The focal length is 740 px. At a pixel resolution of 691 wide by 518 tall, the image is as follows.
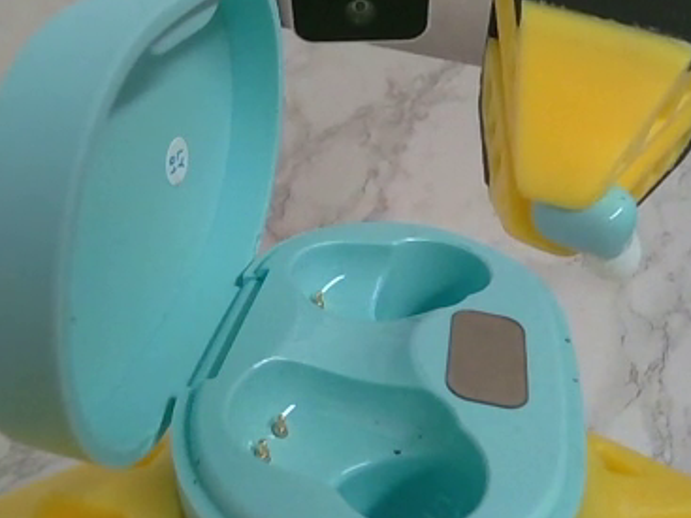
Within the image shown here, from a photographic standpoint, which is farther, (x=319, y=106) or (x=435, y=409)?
(x=319, y=106)

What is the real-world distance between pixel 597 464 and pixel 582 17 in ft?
0.312

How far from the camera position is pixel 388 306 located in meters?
0.100

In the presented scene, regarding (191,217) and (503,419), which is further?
(191,217)

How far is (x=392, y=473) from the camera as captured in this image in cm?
7.3

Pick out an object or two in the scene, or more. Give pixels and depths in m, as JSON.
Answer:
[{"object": "teal earbud", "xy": [597, 225], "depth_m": 0.146}, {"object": "teal charging case", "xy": [396, 419], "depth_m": 0.076}]

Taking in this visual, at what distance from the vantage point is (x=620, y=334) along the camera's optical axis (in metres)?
0.452

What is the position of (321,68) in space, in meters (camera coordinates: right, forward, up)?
(-0.023, 0.720, 0.186)

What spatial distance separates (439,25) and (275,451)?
75.8 centimetres

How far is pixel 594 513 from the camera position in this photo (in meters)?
0.067

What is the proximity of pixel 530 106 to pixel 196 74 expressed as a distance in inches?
3.09

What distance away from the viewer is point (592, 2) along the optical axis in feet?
0.466

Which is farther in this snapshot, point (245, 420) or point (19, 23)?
point (19, 23)

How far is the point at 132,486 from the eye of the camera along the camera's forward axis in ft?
0.238

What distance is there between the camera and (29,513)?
2.69 inches

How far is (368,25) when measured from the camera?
21.8 cm

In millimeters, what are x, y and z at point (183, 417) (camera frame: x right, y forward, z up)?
(-16, 73, -15)

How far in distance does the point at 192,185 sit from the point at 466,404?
4.2 cm
